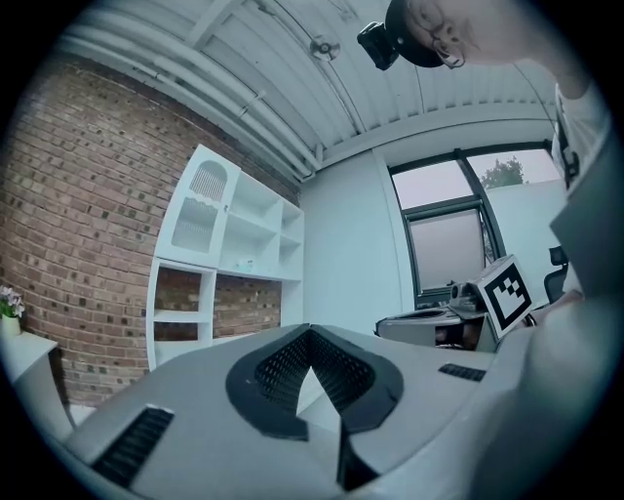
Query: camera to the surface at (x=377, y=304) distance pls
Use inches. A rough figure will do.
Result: Estimated at 43 in.
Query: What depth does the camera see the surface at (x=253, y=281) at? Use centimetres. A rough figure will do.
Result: Around 116 cm.
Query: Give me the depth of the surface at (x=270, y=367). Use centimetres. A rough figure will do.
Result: It's 6 cm away.
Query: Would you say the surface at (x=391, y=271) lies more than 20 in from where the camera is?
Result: Yes.
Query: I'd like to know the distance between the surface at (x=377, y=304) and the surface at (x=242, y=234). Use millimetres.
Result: Around 1203 mm, point to point.
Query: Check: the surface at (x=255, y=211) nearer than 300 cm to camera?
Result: Yes.
